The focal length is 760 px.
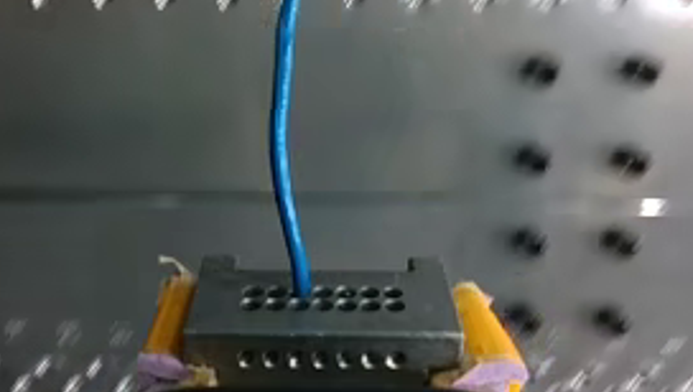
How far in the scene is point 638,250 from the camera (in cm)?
26.6

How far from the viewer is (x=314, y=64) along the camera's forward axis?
248 millimetres

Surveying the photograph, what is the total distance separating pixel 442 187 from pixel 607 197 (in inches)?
2.15

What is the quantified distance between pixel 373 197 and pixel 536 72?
0.218 ft

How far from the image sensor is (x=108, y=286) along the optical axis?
0.908ft

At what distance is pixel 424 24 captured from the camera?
243 millimetres

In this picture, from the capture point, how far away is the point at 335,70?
0.248 meters

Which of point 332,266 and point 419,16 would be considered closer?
point 419,16

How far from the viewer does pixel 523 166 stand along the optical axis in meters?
0.257

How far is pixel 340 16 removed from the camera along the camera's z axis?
242 mm

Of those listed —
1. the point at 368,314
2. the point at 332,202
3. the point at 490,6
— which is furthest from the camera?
the point at 332,202

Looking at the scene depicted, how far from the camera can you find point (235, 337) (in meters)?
0.112

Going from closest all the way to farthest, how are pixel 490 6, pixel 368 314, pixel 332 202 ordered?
pixel 368 314, pixel 490 6, pixel 332 202

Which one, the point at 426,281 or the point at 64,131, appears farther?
the point at 64,131

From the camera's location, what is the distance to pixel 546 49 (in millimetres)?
244

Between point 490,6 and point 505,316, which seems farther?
point 505,316

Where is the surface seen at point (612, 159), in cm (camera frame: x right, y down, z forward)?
(8.7, -1.2, 25.5)

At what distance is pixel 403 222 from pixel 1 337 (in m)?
0.158

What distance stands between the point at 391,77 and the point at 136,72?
84 mm

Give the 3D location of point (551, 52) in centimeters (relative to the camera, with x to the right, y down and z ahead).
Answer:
(6.4, -4.5, 24.4)

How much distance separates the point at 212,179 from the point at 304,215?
34 millimetres

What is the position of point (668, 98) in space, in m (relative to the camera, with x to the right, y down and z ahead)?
(0.102, -0.031, 0.248)
